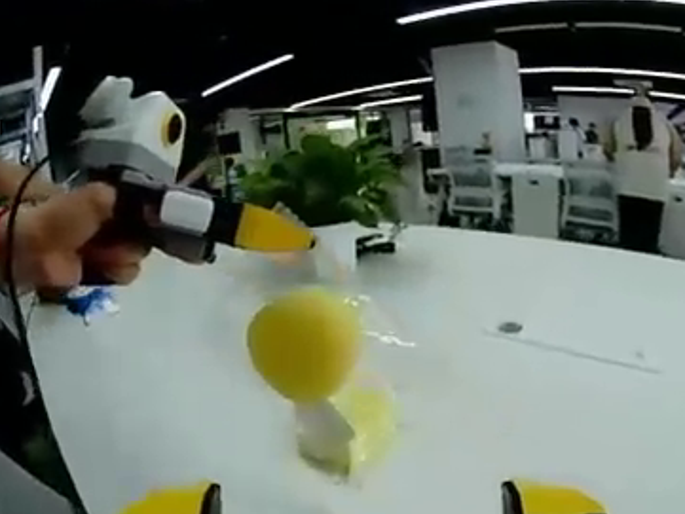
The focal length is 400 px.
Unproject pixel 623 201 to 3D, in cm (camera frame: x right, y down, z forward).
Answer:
(193.3, -45.5, 228.6)

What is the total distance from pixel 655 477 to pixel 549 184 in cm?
304.5

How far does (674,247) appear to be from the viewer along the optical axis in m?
2.169

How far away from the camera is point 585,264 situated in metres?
0.822

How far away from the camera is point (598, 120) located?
5.091m

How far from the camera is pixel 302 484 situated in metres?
0.339

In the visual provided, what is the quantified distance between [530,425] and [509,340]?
196 millimetres

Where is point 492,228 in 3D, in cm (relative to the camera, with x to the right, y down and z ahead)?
(127.9, -26.9, 328.0)

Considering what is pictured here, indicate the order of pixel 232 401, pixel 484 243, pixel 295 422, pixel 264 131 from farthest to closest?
pixel 264 131 > pixel 484 243 > pixel 232 401 > pixel 295 422

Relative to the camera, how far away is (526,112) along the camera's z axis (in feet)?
18.902

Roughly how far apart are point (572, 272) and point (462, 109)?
5.313 meters

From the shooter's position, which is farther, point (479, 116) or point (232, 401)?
point (479, 116)

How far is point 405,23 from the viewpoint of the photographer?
4303 millimetres

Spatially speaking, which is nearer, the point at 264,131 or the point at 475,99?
the point at 475,99

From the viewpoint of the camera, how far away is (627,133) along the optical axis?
6.847 feet

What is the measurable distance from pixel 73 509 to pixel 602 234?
3362mm

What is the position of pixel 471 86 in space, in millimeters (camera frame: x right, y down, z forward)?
(1839, -2569, 5325)

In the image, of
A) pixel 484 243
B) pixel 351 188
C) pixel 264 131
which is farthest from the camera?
pixel 264 131

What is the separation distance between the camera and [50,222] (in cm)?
21.4

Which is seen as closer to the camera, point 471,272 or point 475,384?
point 475,384

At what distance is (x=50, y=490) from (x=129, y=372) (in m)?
0.321

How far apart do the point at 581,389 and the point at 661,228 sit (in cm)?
264.3

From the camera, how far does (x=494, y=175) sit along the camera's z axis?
10.526 ft
